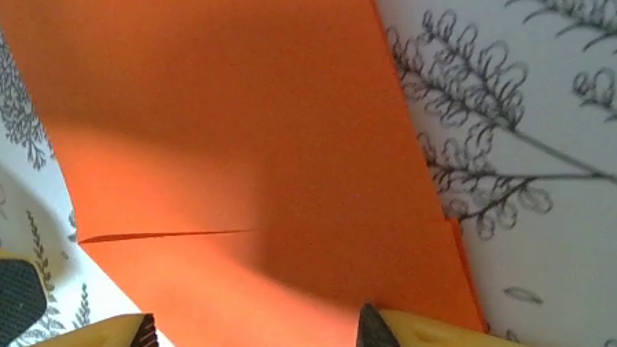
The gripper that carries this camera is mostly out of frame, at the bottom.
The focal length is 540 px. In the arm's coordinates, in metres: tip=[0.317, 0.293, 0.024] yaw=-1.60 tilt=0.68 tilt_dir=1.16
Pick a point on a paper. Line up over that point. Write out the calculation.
Paper: at (212, 50)
Going straight down, the gripper lands at: (294, 310)
Error right in the image: about -0.015 m
Error up in the image: about 0.049 m
Image right, in the arm's axes = (cos(yaw), sin(yaw)) = (cos(-1.60), sin(-1.60)) = (-0.029, -1.000)
Image up, in the arm's axes = (-sin(yaw), cos(yaw)) = (1.000, -0.029)
Move = error right * image right + error up * image up = -0.015 * (-0.029, -1.000) + 0.049 * (1.000, -0.029) = (0.049, 0.014) m
Target = tip + move = (0.317, 0.293) + (0.049, 0.014) = (0.366, 0.307) m
Length of the move = sqrt(0.049^2 + 0.014^2) = 0.051 m
Already lined up (within 0.02 m)? 0.051 >= 0.02, so no
